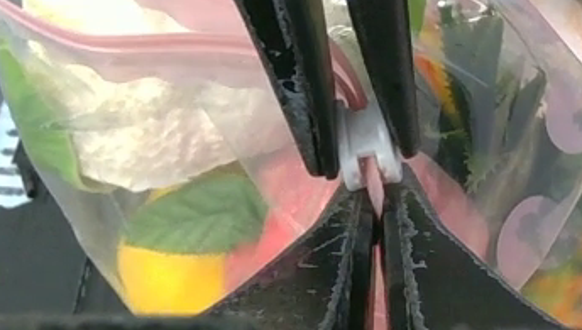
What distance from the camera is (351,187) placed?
127 millimetres

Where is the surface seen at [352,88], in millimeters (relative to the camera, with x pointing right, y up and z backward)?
(10, 13, -120)

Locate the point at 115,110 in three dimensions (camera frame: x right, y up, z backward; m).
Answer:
(-0.040, 0.013, -0.179)

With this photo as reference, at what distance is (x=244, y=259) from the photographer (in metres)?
0.189

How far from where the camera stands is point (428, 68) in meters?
0.199

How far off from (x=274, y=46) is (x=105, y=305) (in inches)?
11.66

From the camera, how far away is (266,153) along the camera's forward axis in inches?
6.88

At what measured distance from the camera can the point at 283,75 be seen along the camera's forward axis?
10.6 centimetres

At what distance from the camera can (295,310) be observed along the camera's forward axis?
8.0 cm

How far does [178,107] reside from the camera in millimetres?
175

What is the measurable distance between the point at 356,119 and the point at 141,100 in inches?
2.84

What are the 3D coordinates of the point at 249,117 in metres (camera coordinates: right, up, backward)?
(-0.009, 0.011, -0.173)

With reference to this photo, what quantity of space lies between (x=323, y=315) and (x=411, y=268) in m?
0.017

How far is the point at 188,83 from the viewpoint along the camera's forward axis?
17.1 cm

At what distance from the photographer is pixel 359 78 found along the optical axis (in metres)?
0.121
